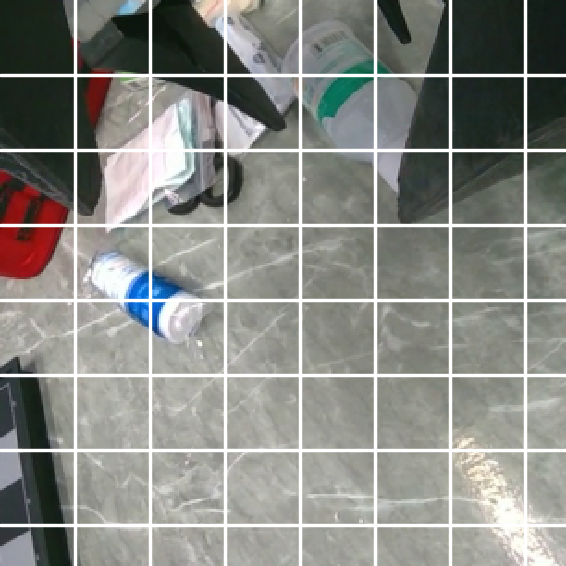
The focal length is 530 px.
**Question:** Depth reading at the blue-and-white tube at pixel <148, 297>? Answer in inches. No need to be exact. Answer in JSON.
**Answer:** {"estimate_in": 12}

